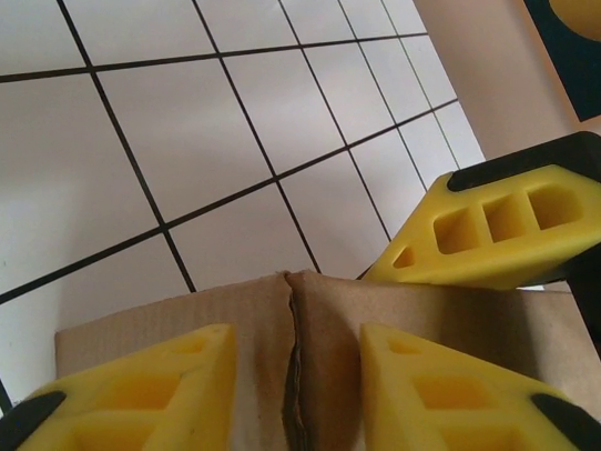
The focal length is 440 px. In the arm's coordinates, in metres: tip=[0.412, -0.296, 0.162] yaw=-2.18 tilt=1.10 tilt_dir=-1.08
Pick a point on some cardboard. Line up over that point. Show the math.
Cardboard: at (296, 320)
Spot straight below the gripper: (294, 346)
Error right in the image ≈ -0.003 m
Error up in the image ≈ 0.005 m
Image right, in the arm's axes = (cos(yaw), sin(yaw)) = (cos(-2.18), sin(-2.18)) = (-0.572, -0.820)
Image up, in the arm's axes = (-sin(yaw), cos(yaw)) = (0.820, -0.572)
Move = error right × image right + error up × image up = -0.003 × (-0.572, -0.820) + 0.005 × (0.820, -0.572) = (0.006, 0.000) m
New position = tip + move = (0.412, -0.296) + (0.006, 0.000) = (0.418, -0.296) m
Length of the move = √(0.006² + 0.000²) = 0.006 m
Lined up before the move (within 0.02 m)? 0.006 < 0.02, so yes
